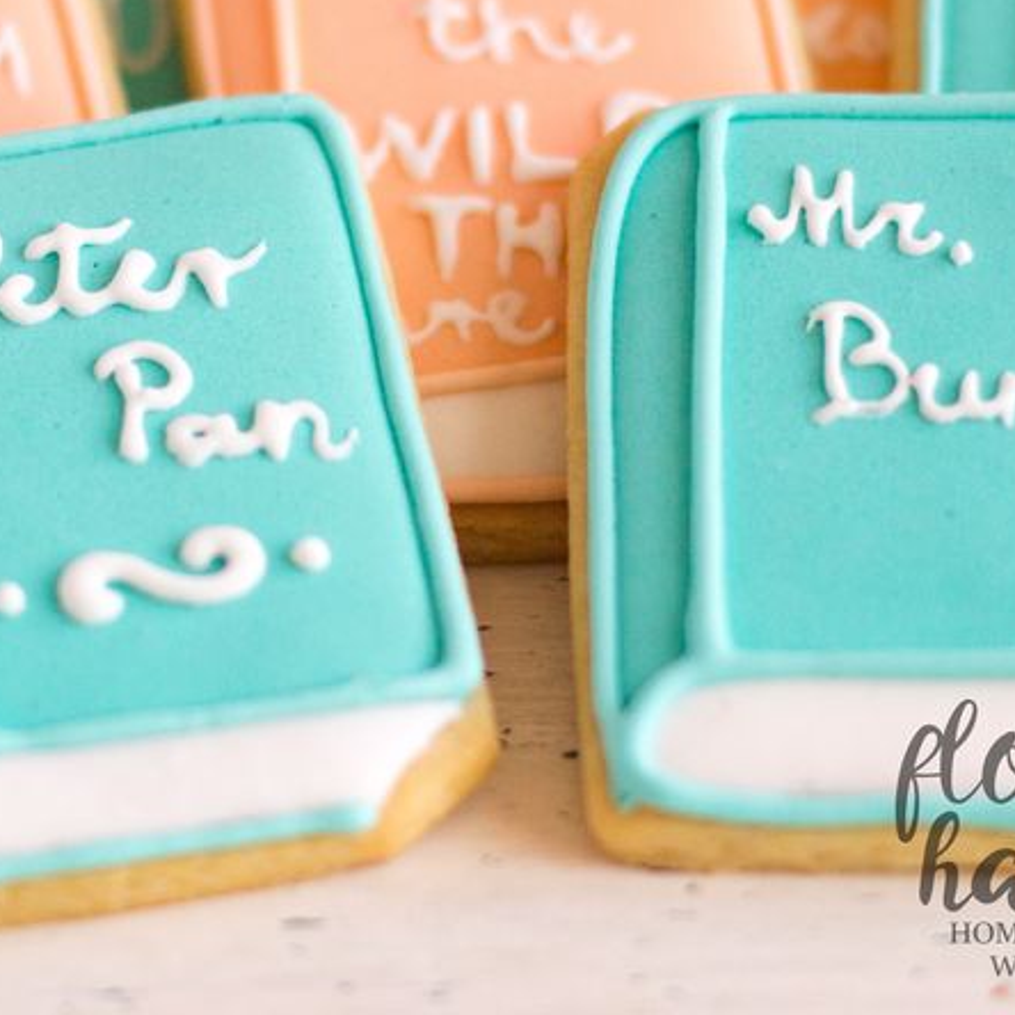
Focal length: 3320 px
Looking at this photo, what's the depth of the point at (842,309)?
Answer:
301 millimeters
For the log: distance between the point at (842,309) and the cookie with 'the' text seen at (490,65)?
Answer:
51 millimeters
Are the camera and the book-shaped cookie seen at (115,517) separated by more than 120 millimeters? Write 1 for yes and 0 for no.
Answer:
1
Distance from camera: which is greater, the cookie with 'the' text seen at (490,65) or the point at (931,760)?
Answer:
the cookie with 'the' text seen at (490,65)
How much distance separates the camera from the point at (668,465)?
Answer:
297 millimeters
what is distance of the point at (35,403) to the camera
Answer:
296 millimeters
Say how far the book-shaped cookie seen at (115,517) is from the point at (35,403).
Answer:
13 millimeters
